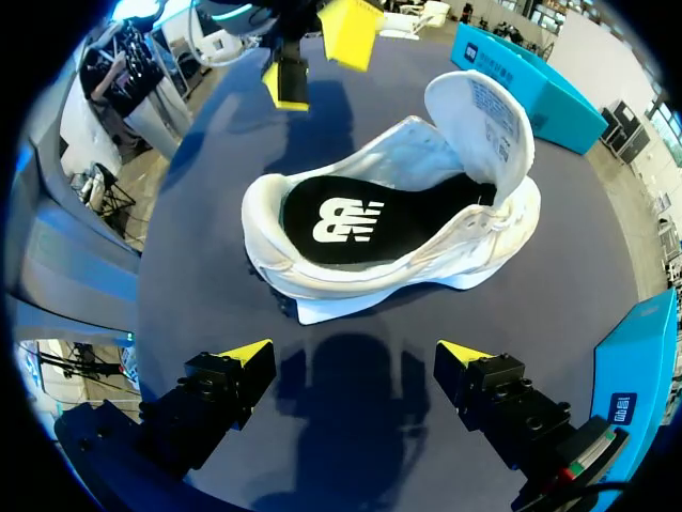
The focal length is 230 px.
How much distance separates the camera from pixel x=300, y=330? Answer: About 190 mm.
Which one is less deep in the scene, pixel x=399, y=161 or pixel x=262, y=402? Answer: Pixel x=399, y=161 is in front.
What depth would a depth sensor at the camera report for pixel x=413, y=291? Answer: Looks like 196 mm.
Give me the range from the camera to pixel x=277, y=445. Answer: The depth is 151 mm.
